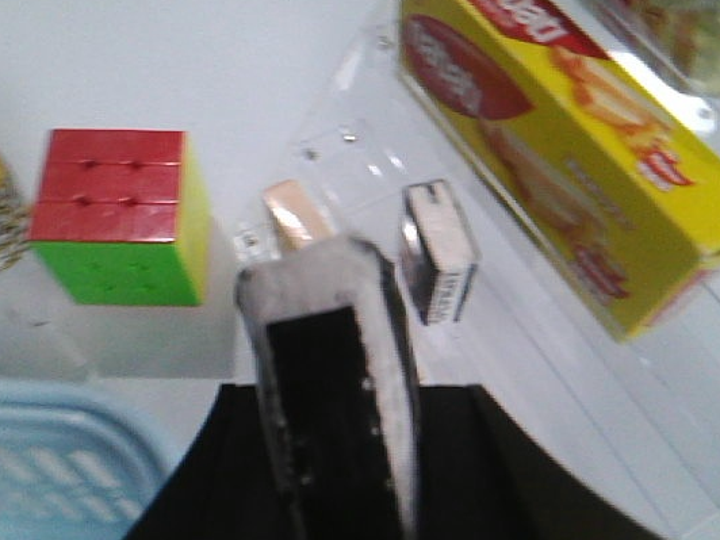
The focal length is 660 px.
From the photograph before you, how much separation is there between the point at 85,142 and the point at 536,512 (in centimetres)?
41.0

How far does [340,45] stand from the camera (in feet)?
2.000

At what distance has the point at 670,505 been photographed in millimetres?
434

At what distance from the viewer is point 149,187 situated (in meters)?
0.411

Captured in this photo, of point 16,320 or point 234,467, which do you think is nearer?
point 234,467

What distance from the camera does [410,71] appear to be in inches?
14.77

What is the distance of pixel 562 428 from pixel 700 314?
14.4 centimetres

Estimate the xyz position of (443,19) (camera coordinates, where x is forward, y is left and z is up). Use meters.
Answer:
(0.323, -0.040, 0.121)

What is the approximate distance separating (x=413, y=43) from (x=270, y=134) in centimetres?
22.1

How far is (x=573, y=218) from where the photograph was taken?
309 millimetres

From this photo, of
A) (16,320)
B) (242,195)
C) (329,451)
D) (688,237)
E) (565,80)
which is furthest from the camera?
(242,195)

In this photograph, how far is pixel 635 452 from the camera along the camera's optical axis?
44.8cm

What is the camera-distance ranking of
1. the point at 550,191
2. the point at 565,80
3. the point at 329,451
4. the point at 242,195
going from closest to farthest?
the point at 329,451, the point at 565,80, the point at 550,191, the point at 242,195

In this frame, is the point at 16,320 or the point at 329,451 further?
the point at 16,320

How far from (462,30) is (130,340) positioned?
0.984 feet

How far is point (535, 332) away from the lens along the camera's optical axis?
485mm

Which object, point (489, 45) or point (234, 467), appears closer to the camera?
point (234, 467)

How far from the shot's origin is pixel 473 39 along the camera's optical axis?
31.0 cm

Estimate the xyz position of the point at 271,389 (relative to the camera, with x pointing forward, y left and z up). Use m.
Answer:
(0.087, 0.012, -0.015)

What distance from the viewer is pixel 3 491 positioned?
0.330m

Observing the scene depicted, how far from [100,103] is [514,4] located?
0.389 m

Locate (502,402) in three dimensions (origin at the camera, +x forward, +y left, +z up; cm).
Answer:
(45.8, -9.7, -9.0)

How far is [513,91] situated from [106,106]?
38.7cm
